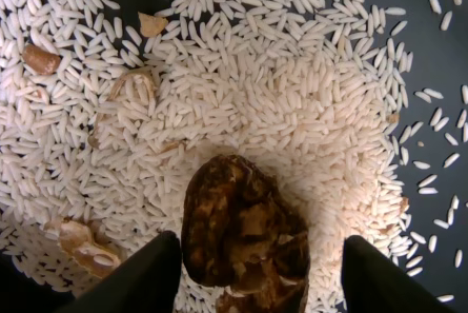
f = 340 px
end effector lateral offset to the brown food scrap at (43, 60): 0.067 m to the left
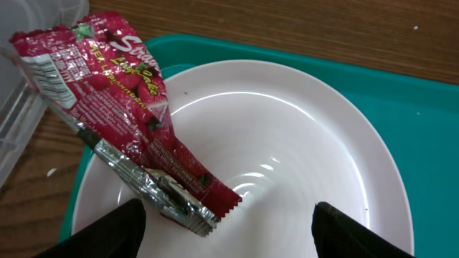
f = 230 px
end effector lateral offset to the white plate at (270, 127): 0.028 m to the right
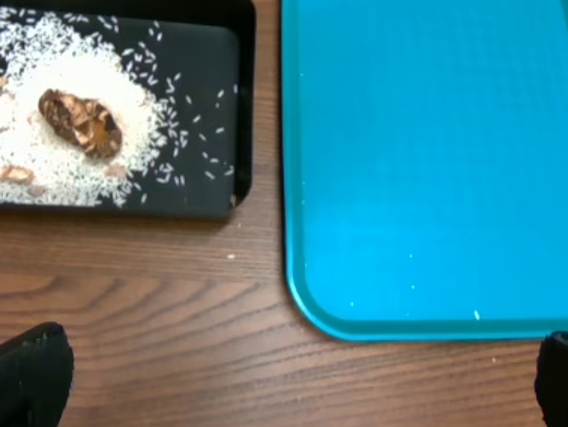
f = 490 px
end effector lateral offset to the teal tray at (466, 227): 0.128 m to the right
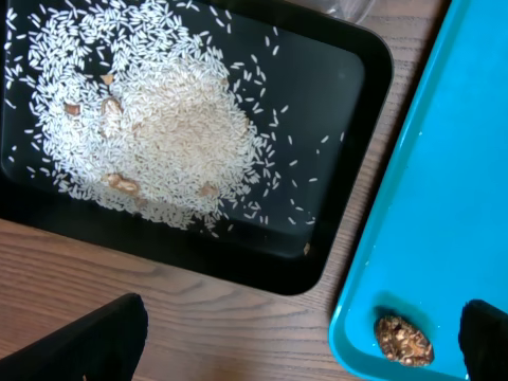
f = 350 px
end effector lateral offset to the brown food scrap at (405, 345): 0.082 m to the right
